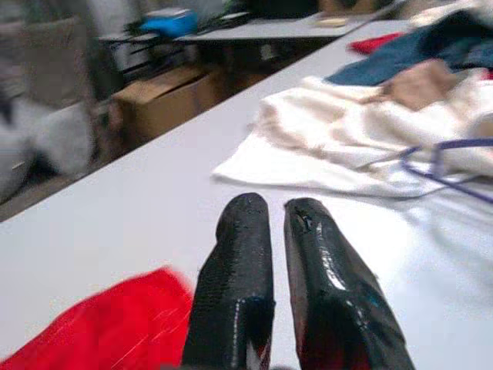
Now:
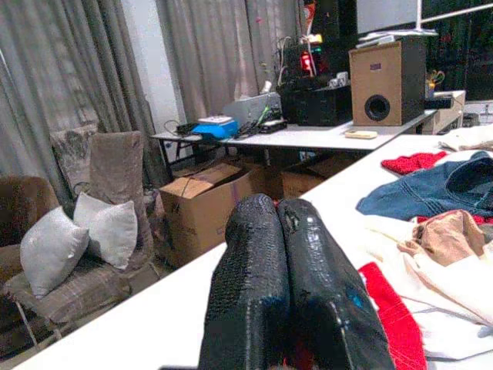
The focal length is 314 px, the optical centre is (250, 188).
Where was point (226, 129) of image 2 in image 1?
[181, 24]
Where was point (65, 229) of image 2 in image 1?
[3, 137]
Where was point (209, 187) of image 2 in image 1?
[167, 91]
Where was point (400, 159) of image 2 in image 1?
[370, 41]
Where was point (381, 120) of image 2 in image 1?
[351, 8]
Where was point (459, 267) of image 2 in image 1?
[429, 115]
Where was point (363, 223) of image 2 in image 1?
[331, 92]
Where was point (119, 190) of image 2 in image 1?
[61, 91]
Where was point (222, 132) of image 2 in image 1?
[177, 27]
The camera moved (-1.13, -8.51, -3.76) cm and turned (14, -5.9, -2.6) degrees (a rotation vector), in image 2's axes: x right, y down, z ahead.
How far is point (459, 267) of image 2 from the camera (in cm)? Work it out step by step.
Same point in image 1: (429, 115)
Lens distortion: small
Without the rotation = (429, 115) rotated by (-14, 5.9, 2.6) degrees = (471, 200)
Disparity in y = 200 - 267 = -67 px
Pixels from centre = 200 - 188 = 12 px
Depth = (focal length · move down - pixels from centre · move ahead) / disparity = (314 · (-8.51) - 12 · (-3.76)) / (-67) = (-2672.14 - (-45.12)) / (-67) = -2627.02 / (-67) = 39.2 cm
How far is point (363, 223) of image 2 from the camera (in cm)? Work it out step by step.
Same point in image 1: (331, 92)
Lens distortion: small
Without the rotation = (331, 92) rotated by (-14, 5.9, 2.6) degrees = (365, 174)
Disparity in y = 174 - 223 = -49 px
Pixels from centre = 174 - 188 = -14 px
Depth = (focal length · move down - pixels from centre · move ahead) / disparity = (314 · (-8.51) - (-14) · (-3.76)) / (-49) = (-2672.14 - 52.64) / (-49) = -2724.78 / (-49) = 55.6 cm
